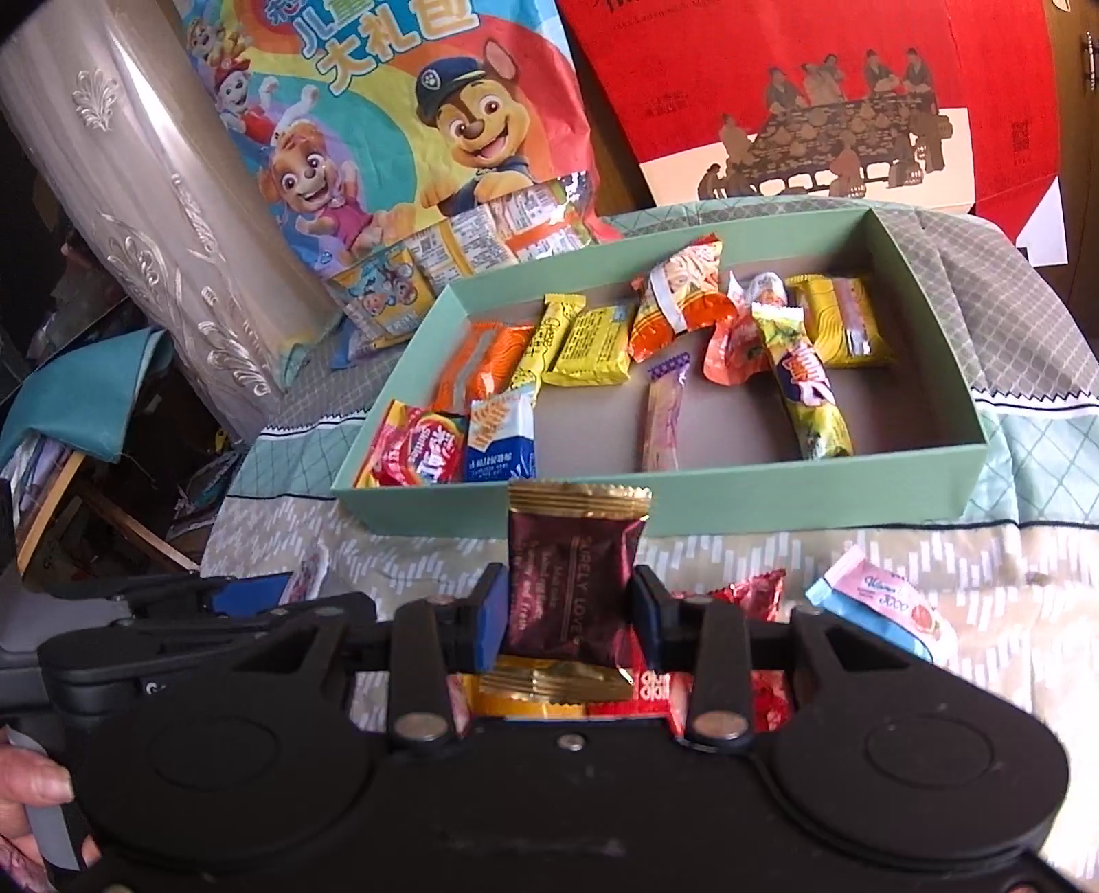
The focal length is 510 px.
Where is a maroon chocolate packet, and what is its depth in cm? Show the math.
Location: (574, 538)
Edge pixels: (561, 658), (580, 484)
Apparent size = sqrt((580 - 561)^2 + (658 - 484)^2) = 175 px
Real size ≈ 4.6 cm
Distance from the camera = focal length * real size / apparent size = 510 * 4.6 / 175 = 13.4 cm
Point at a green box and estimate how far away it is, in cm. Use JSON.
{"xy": [910, 485], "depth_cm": 19.9}
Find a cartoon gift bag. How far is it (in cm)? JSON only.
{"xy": [371, 119], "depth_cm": 39.4}
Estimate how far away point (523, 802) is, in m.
0.04
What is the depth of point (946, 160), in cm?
34.4
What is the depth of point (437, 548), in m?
0.33
